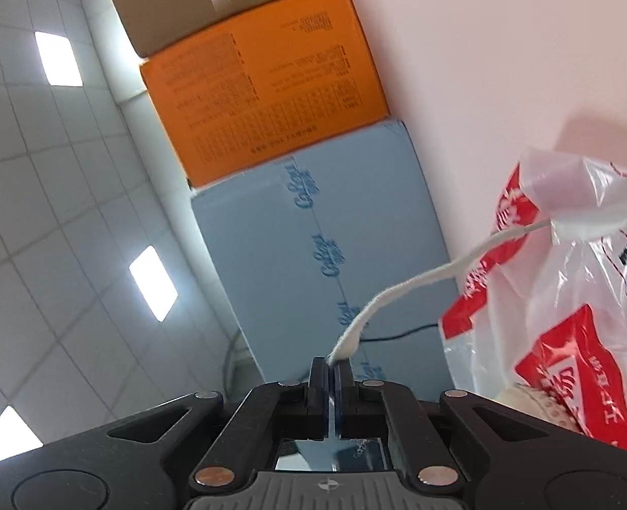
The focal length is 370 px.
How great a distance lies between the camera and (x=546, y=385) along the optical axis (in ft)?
0.76

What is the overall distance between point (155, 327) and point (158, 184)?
5.579ft

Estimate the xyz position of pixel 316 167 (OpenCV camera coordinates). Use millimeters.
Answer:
(4, -102, 439)

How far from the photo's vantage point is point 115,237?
9.847 feet

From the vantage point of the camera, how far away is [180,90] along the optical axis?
444 mm

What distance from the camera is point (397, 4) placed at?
10.86 inches

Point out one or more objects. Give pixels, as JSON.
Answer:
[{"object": "lace", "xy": [419, 282]}]

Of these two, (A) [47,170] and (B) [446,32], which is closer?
(B) [446,32]

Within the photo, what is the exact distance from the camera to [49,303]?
1962 millimetres

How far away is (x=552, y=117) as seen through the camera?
5.73 inches

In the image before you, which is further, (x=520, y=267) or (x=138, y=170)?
(x=138, y=170)

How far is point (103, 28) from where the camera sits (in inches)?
126.26

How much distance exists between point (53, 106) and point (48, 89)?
171mm

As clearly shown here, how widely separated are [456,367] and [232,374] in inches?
173.63

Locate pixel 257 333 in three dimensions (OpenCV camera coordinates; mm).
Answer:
(-73, 101, 480)

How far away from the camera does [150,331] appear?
3056mm

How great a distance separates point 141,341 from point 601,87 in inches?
128.30

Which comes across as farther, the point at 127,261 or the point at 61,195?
the point at 127,261
